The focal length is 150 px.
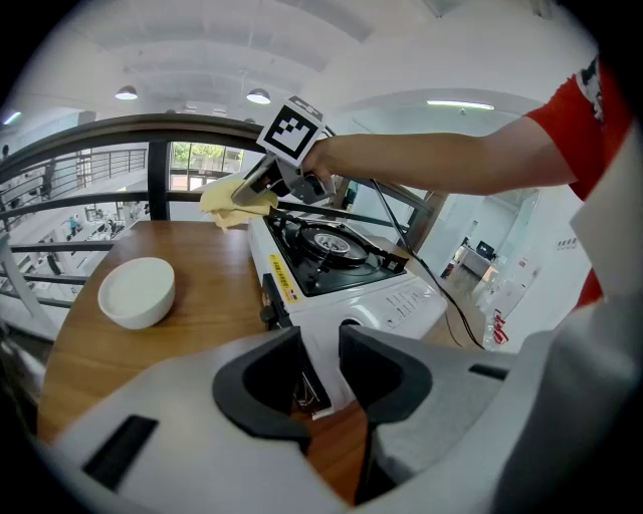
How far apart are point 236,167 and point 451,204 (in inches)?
318.37

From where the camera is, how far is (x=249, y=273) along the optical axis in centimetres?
26.7

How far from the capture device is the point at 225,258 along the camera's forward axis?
0.282 m

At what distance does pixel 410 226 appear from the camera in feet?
3.439

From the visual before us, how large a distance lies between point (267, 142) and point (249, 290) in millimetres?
222

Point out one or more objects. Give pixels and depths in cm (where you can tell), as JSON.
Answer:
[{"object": "cloth", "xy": [232, 200], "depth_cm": 23.8}, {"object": "bowl", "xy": [138, 292]}]

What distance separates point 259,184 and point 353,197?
459.8 cm

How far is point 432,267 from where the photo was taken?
2715 mm

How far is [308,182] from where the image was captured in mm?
237

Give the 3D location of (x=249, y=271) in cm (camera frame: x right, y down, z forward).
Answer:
(-12.9, 3.2, 27.3)

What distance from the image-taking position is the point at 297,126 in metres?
0.160

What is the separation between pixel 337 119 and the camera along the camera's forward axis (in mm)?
2455

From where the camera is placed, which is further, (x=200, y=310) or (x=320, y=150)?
(x=320, y=150)

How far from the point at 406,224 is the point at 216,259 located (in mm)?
1161

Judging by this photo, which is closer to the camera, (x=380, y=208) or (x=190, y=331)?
(x=190, y=331)

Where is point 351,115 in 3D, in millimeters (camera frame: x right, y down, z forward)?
(694, -2908, 2493)

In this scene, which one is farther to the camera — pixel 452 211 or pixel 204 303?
pixel 452 211

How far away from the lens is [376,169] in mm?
197
